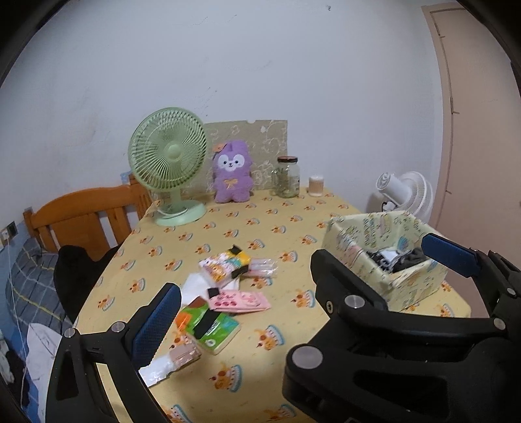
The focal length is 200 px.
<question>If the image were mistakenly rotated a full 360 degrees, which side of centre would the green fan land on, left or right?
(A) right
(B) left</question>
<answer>B</answer>
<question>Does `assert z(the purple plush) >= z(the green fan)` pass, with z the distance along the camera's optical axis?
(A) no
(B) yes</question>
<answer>B</answer>
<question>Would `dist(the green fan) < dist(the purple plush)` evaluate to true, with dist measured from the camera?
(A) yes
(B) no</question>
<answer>A</answer>
